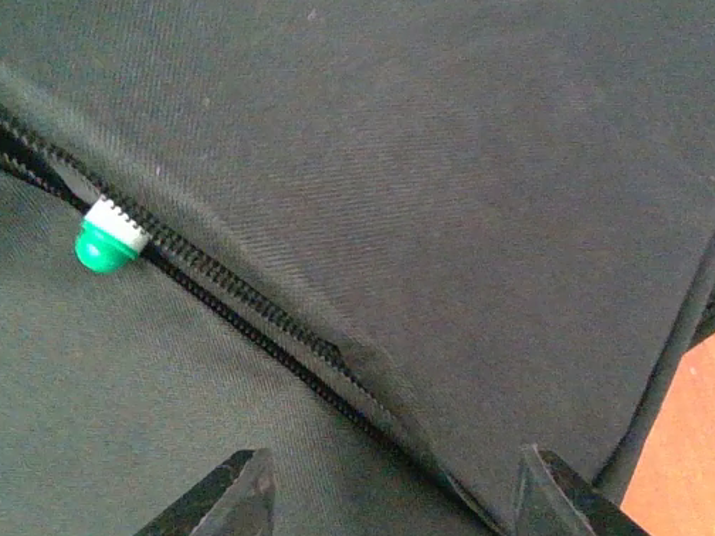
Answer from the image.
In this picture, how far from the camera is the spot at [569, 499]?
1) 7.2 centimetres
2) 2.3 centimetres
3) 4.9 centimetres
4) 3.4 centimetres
1) 7.2 centimetres
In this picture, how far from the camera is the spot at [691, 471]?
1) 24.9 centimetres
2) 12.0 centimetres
1) 24.9 centimetres
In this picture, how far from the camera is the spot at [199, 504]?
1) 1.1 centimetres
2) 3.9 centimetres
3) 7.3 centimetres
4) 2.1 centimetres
3) 7.3 centimetres
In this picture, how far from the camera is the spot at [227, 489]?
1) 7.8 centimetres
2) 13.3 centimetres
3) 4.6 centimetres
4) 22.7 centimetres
1) 7.8 centimetres
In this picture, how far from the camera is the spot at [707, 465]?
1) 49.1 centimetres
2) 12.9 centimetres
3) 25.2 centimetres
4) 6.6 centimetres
3) 25.2 centimetres
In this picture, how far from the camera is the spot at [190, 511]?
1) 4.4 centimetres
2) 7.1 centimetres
2) 7.1 centimetres
